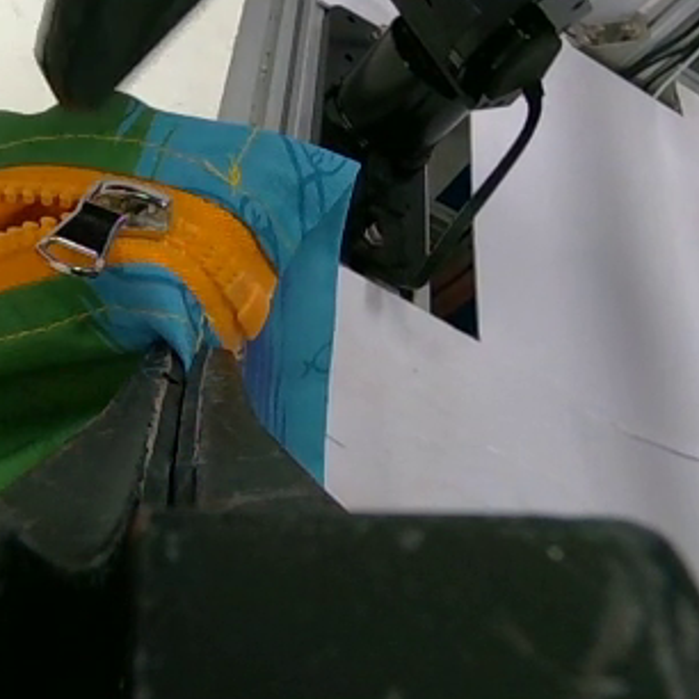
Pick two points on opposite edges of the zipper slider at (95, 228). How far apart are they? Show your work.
True size ≈ 2.0 cm
Edges: (47, 259), (153, 192)
Apparent size = sqrt((153 - 47)^2 + (259 - 192)^2) = 125 px
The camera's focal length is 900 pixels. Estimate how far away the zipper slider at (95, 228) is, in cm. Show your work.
Distance = focal length * true size / apparent size = 900 * 2.0 / 125 = 14.4 cm
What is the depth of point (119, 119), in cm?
15.6
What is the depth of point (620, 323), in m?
0.55
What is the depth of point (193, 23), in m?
0.49
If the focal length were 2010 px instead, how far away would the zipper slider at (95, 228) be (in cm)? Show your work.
Distance = focal length * true size / apparent size = 2010 * 2.0 / 125 = 32.2 cm
